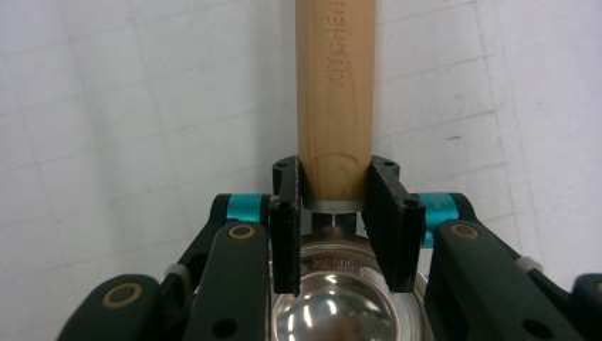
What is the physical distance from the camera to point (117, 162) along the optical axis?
0.367 feet

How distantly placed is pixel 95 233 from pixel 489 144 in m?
0.147

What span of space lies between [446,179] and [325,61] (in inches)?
2.45

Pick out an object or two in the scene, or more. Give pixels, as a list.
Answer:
- shiny steel scoop (334, 313)

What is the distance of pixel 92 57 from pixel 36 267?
8.1 cm

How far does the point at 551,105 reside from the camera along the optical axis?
10.8 centimetres

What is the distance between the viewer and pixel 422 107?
10.9 centimetres

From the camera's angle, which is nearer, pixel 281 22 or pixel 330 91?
pixel 330 91

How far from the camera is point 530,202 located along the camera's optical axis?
0.360ft

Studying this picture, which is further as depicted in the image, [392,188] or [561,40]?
[561,40]

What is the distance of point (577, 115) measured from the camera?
0.354ft

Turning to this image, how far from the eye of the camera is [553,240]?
110mm

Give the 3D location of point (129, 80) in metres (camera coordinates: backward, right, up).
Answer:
(-0.110, -0.061, 0.033)

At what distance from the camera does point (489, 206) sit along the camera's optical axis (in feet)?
0.362

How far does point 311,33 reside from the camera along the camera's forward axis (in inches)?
3.27

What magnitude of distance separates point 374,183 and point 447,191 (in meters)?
0.042

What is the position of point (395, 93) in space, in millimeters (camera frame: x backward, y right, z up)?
(-109, 34, 28)

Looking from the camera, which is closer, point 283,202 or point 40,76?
point 283,202
